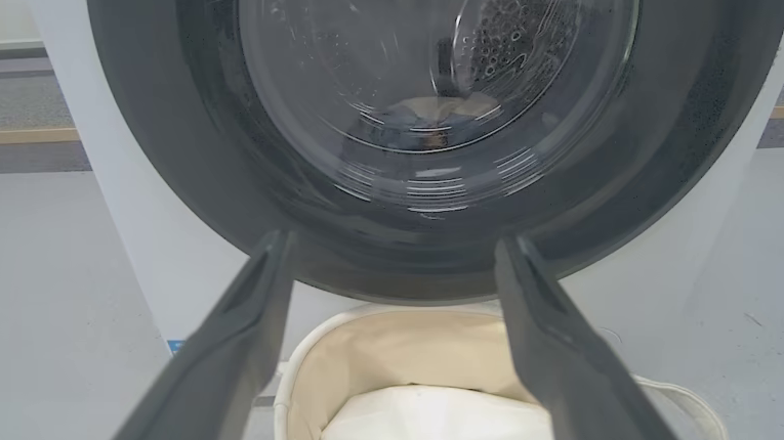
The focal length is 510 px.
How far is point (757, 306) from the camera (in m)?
0.80
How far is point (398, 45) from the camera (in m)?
0.40
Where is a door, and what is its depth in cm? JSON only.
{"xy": [396, 240], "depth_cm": 44.8}
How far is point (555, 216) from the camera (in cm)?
44.2
